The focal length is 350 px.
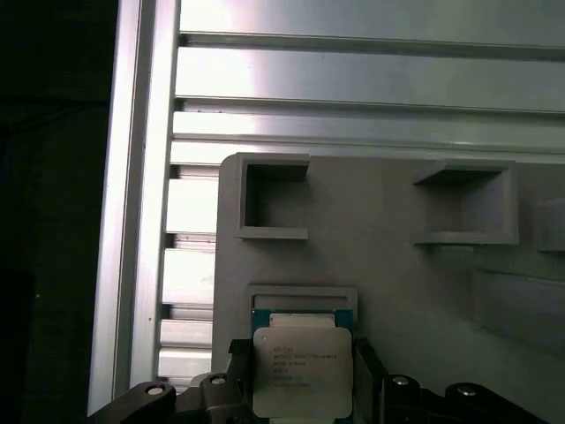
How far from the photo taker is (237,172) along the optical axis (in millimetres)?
156

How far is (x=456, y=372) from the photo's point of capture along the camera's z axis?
18.8 centimetres

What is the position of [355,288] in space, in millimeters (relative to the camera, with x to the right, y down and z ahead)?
(41, 40, 191)

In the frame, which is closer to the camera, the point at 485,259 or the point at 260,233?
the point at 260,233

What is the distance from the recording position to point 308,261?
7.57 inches

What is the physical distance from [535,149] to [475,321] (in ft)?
0.353

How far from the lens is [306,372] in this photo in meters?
0.148

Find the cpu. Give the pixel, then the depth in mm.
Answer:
(303, 375), 148 mm

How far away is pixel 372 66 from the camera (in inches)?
8.19

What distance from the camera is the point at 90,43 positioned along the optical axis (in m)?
1.088

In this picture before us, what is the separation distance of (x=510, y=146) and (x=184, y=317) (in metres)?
0.215

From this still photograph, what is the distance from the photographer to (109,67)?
1.082 meters

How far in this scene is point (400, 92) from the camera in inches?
8.14

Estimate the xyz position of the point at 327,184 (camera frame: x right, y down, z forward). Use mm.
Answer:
(26, -18, 196)

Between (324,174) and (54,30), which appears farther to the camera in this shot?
(54,30)

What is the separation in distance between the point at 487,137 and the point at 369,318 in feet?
0.417

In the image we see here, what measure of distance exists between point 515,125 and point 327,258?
138mm

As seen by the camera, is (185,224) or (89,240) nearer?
(185,224)
